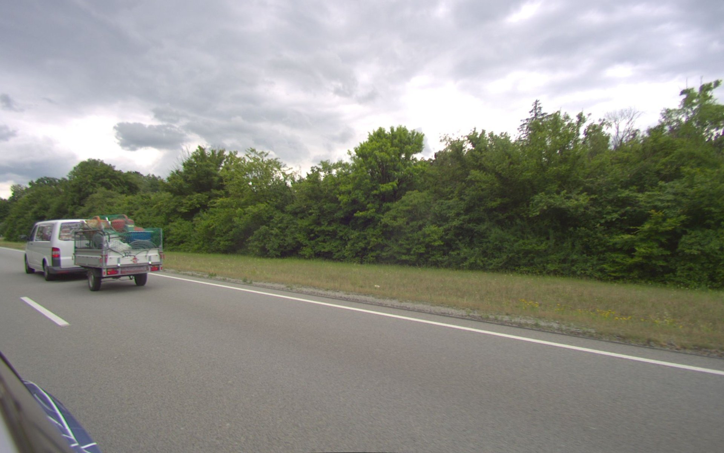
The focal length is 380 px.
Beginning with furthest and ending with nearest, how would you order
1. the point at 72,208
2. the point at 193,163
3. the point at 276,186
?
the point at 72,208 > the point at 193,163 > the point at 276,186

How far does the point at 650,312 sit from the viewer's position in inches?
348

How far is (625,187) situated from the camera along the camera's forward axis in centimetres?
1689

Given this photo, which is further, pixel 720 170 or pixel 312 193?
pixel 312 193

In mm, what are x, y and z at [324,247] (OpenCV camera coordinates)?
(-2200, 1514, 25847)

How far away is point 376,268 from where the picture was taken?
2034cm

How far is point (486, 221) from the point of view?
19943mm

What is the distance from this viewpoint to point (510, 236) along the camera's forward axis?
59.3ft

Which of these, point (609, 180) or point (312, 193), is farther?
point (312, 193)

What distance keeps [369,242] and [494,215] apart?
7698mm

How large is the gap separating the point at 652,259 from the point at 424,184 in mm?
13784

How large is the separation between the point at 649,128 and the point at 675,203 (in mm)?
8667

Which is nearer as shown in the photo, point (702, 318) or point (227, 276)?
point (702, 318)

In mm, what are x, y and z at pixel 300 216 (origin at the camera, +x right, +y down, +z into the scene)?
(-4168, -650, 28018)

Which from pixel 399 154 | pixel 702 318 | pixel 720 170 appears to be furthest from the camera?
pixel 399 154

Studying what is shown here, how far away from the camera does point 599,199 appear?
16.2 metres

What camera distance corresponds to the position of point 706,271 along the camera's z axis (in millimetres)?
13042

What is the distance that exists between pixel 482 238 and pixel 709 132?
978cm

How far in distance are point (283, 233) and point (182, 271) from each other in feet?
65.5

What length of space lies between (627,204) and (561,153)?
11.5 feet

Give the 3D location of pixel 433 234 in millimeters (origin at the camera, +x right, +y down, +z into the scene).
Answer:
(4058, 492, 19916)

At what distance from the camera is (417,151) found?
79.2ft

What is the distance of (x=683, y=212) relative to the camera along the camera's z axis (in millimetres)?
13369
